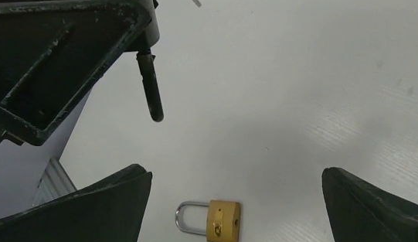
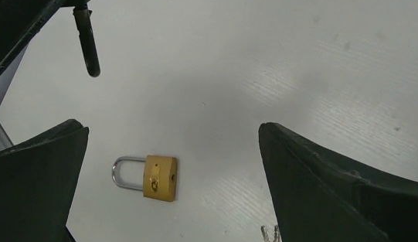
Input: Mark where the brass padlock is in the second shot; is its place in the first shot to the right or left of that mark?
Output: Right.
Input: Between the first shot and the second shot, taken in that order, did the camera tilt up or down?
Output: Down.
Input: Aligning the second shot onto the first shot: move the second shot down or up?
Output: Down.
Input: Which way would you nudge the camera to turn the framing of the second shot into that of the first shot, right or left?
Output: Left.
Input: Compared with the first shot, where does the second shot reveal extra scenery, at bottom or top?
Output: Bottom.
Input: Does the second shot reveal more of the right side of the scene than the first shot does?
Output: Yes.
